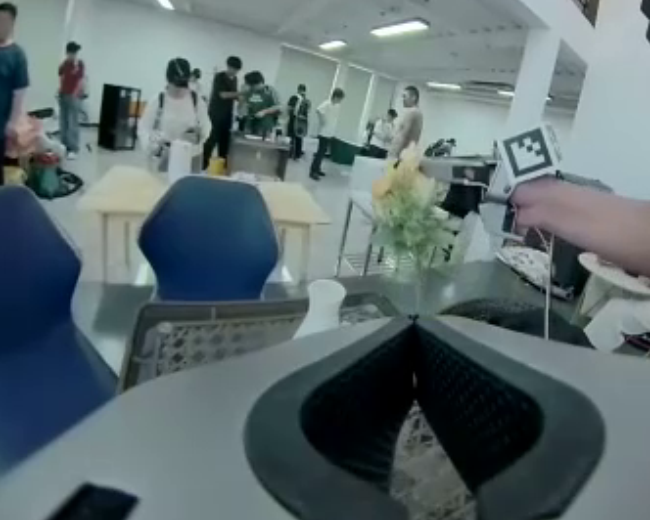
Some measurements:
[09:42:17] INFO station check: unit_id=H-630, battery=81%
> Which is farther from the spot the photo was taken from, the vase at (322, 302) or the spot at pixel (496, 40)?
The spot at pixel (496, 40).
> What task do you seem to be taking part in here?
Arranging flowers
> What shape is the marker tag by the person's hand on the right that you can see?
The marker tag is square.
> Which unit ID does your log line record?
The log line records unit ID H-630.
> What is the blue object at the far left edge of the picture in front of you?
It is a blue chair.
